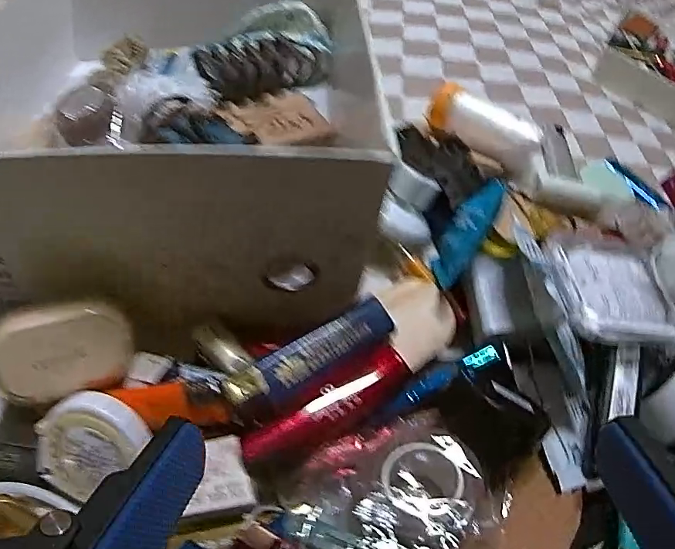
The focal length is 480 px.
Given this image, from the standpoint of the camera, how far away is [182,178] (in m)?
0.16

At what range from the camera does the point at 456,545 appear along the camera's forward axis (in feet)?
0.47

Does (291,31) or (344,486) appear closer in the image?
(344,486)

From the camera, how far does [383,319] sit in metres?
0.21

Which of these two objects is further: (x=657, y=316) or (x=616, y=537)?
(x=657, y=316)

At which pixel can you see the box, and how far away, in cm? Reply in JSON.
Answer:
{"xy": [124, 213], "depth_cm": 16.7}

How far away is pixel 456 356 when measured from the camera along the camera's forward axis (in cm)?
23.5

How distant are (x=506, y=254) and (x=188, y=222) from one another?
0.513 ft

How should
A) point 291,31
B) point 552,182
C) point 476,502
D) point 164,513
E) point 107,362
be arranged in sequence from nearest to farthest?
point 164,513 → point 476,502 → point 107,362 → point 552,182 → point 291,31

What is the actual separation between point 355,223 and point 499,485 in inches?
4.63

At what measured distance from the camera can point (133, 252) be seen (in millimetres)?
185

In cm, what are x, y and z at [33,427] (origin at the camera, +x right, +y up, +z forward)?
(-14.9, -7.1, 18.6)

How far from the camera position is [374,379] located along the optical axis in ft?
0.65

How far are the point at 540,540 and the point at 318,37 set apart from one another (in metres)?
0.40

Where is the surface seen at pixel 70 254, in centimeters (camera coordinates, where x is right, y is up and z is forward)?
(-11.6, 0.9, 18.2)

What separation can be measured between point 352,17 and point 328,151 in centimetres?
16.3

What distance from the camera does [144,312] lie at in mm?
214

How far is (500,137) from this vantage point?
1.032 ft
